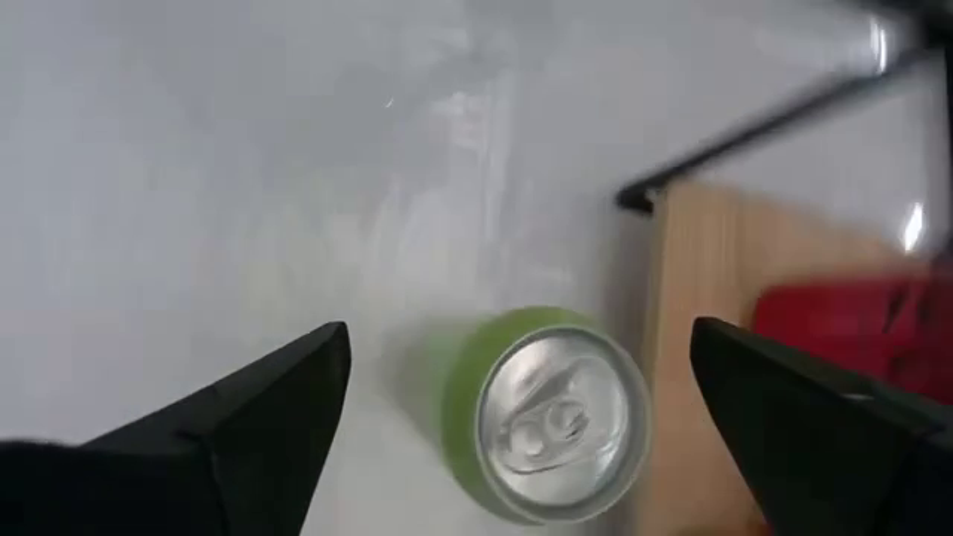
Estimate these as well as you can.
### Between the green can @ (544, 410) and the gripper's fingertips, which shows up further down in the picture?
the green can @ (544, 410)

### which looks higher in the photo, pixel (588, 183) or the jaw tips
pixel (588, 183)

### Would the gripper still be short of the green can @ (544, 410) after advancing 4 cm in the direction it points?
no

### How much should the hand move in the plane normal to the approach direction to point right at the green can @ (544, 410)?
right 0.9 cm / down 3.1 cm

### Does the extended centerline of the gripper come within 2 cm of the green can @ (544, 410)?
no

